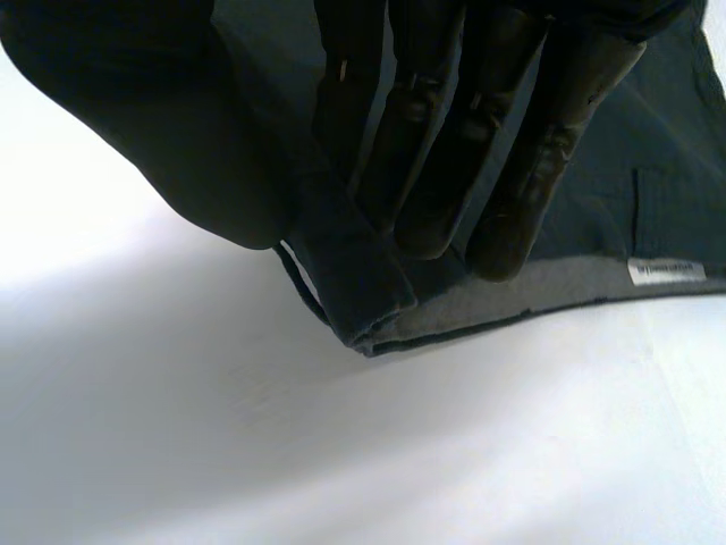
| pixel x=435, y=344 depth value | 10 in |
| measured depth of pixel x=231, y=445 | 9 in |
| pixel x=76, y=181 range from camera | 9 in |
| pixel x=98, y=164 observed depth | 10 in |
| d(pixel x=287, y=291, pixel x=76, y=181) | 5 in |
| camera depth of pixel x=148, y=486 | 8 in |
